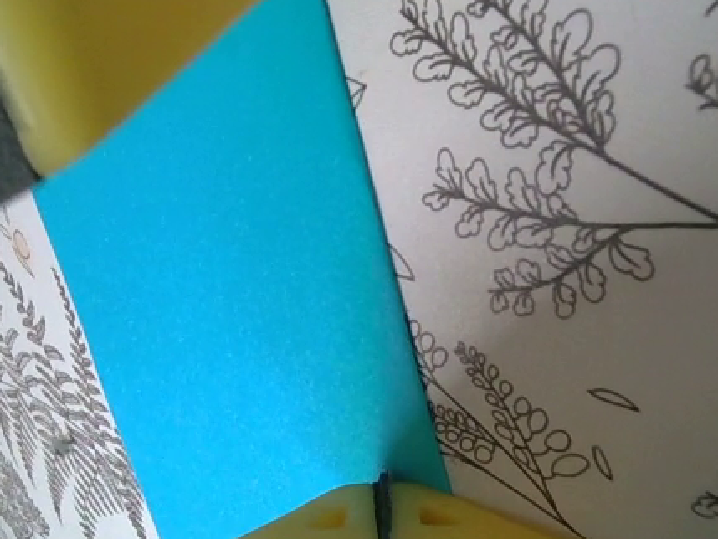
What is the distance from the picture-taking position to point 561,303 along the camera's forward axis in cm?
6.5

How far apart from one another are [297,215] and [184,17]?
3.8cm

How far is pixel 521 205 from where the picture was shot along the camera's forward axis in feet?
0.211

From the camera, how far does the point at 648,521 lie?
6.6cm

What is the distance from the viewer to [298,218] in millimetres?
87

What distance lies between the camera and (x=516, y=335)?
7.0 centimetres

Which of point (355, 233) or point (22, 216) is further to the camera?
point (22, 216)

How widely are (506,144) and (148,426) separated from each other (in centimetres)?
11.1

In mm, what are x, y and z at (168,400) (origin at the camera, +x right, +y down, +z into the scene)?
(-38, 26, 133)

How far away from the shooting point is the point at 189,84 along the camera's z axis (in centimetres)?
9.4

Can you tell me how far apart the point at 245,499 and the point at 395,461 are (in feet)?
0.154

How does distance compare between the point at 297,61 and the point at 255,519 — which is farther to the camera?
the point at 255,519

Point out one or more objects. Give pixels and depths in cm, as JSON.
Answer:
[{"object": "paper", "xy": [230, 288], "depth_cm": 10.4}]

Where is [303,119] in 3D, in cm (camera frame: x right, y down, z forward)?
(-0.7, -1.8, 8.1)

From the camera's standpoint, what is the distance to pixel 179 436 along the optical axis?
0.134 metres

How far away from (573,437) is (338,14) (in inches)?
2.08

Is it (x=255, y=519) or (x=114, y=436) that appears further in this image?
(x=114, y=436)

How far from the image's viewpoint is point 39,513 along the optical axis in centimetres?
23.6
